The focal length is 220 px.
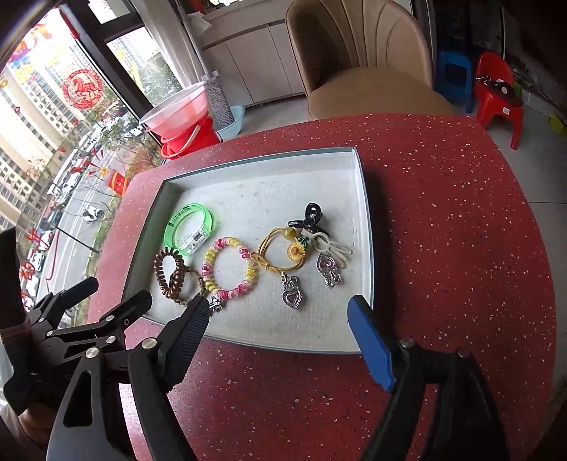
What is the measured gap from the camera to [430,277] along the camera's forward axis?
0.171m

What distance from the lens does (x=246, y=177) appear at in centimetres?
28.9

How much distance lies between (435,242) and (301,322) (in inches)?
6.29

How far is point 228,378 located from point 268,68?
5.193 feet

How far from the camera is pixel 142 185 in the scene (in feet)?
1.341

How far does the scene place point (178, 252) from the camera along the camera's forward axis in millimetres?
252

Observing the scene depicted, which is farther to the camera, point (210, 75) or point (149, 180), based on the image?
point (210, 75)

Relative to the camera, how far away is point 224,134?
127.4cm

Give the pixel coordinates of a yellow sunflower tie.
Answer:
(283, 251)

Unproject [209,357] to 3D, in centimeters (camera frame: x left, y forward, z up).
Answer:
(7.3, 20.2, -12.4)

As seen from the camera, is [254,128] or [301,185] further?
[254,128]

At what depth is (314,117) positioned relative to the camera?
0.524 m

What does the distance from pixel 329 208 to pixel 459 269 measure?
160mm

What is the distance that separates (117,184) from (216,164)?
2.865 feet

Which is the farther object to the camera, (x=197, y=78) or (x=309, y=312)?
(x=197, y=78)

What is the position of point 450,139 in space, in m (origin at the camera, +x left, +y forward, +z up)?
(-0.268, 0.228, 0.159)

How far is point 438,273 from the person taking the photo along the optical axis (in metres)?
0.169

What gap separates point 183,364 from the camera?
74 mm
